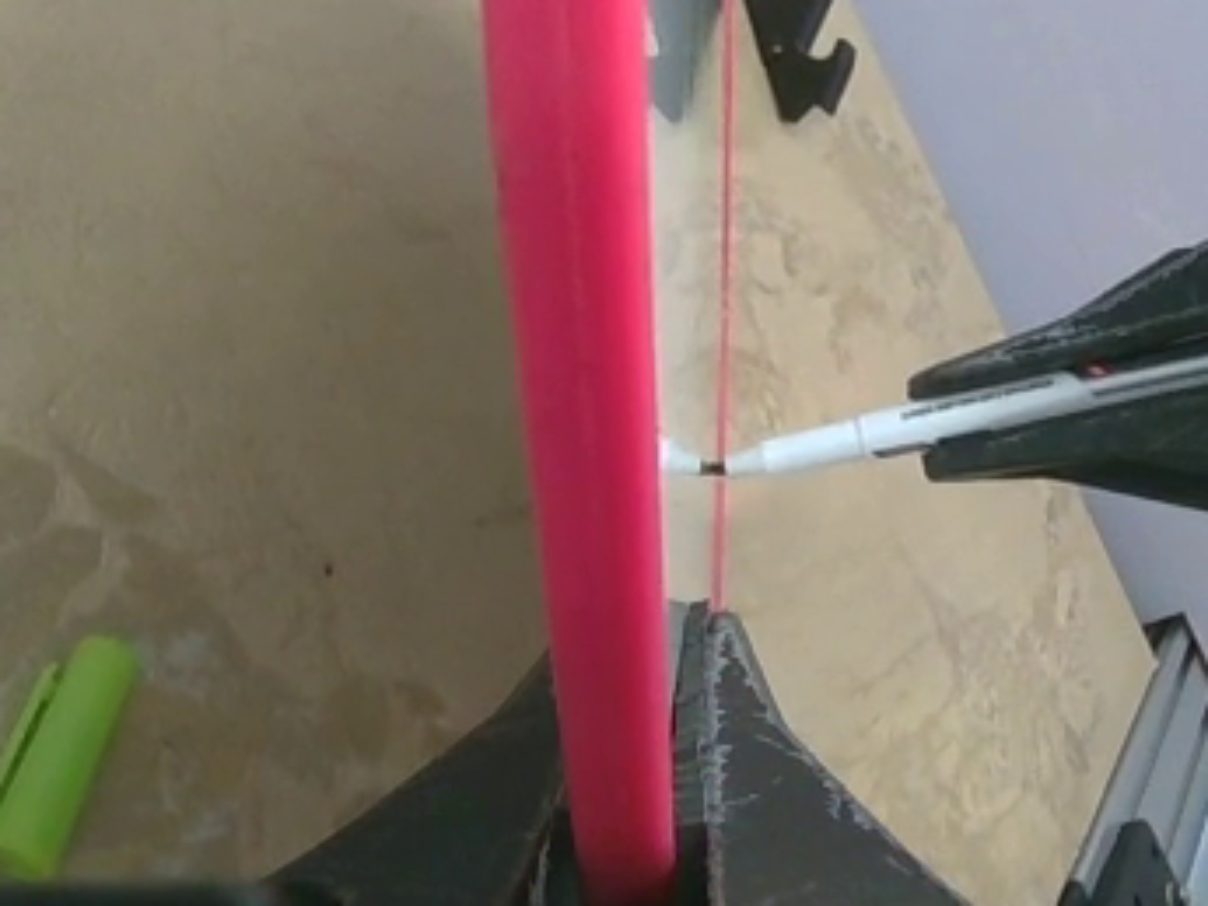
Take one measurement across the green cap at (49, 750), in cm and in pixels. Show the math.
Real size ≈ 1.5 cm
Endpoints: (10, 734), (95, 769)
Size in pixels = √((95 − 10)² + (769 − 734)²) = 92 px
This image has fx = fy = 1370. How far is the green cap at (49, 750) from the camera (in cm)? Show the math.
Distance = focal length × real size ÷ size in pixels = 1370 × 1.5 ÷ 92 = 22.3 cm
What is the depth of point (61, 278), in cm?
27.0
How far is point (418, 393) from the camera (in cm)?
34.1
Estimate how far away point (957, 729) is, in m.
0.515
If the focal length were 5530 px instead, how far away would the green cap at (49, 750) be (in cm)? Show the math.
Distance = focal length × real size ÷ size in pixels = 5530 × 1.5 ÷ 92 = 90.2 cm
